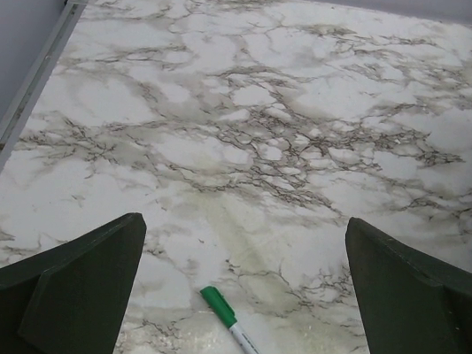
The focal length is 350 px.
1. How far is the green-capped marker at (240, 337) from the end effector fingertips (millimeters)?
194
